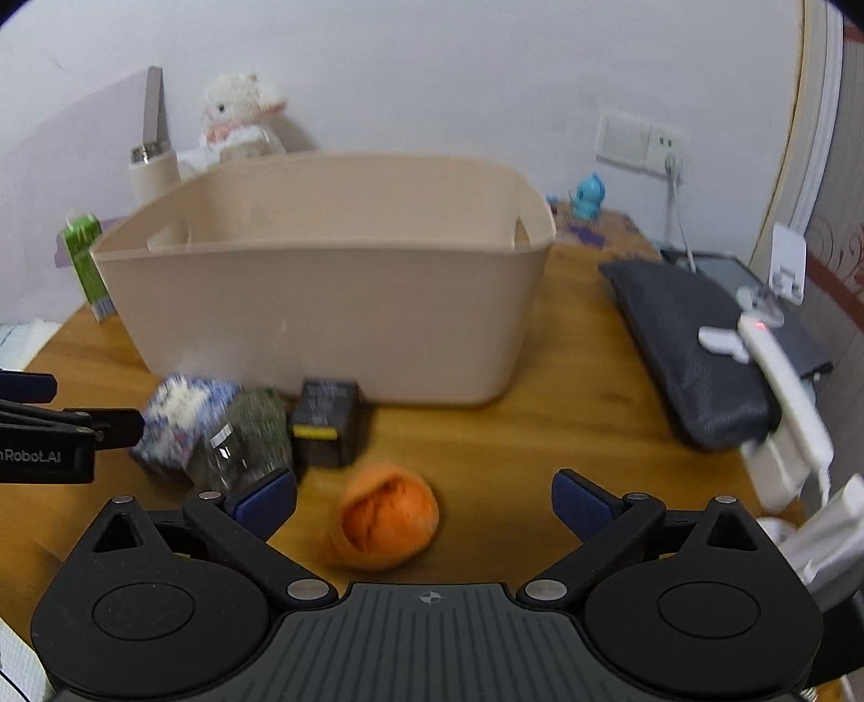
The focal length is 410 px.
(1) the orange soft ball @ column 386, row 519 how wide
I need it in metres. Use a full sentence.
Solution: The orange soft ball @ column 386, row 519 has a width of 0.050 m.
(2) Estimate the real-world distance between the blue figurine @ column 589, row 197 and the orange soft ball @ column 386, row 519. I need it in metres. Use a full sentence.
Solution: Taking depth into account, the blue figurine @ column 589, row 197 and the orange soft ball @ column 386, row 519 are 0.552 m apart.
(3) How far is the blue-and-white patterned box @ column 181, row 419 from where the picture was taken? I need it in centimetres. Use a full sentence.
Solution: The distance between the lens and the blue-and-white patterned box @ column 181, row 419 is 21.4 cm.
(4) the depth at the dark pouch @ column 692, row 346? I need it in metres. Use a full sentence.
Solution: The dark pouch @ column 692, row 346 is at a depth of 0.254 m.
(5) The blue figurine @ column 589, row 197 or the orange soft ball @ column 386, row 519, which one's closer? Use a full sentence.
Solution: In this photo, of the orange soft ball @ column 386, row 519 and the blue figurine @ column 589, row 197, the one closer to the camera is the orange soft ball.
